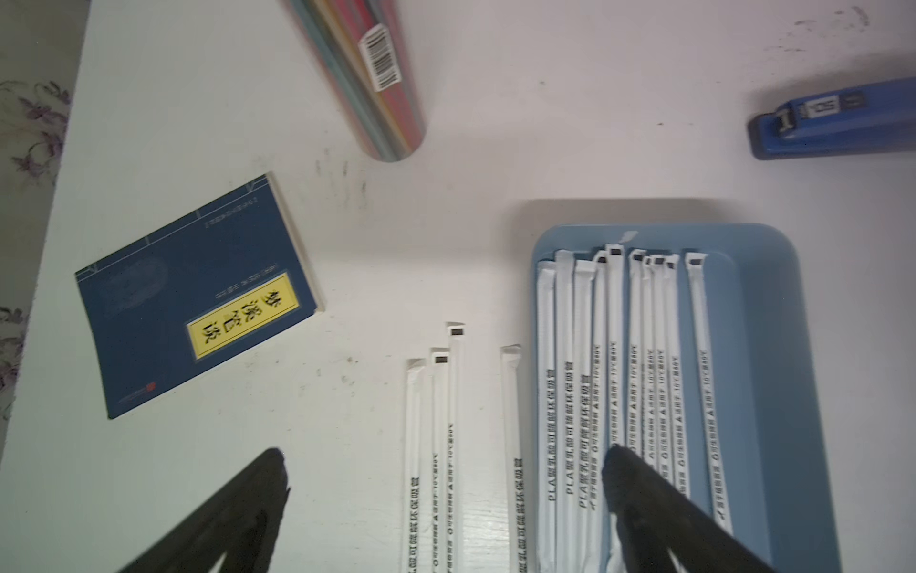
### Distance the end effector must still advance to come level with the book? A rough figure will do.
18 cm.

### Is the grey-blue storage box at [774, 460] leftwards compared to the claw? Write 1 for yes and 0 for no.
0

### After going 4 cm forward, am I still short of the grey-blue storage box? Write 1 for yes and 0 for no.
1

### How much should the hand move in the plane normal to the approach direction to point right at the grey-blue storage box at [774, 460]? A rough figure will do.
24 cm to the right, 13 cm down.

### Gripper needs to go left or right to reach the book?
Left.

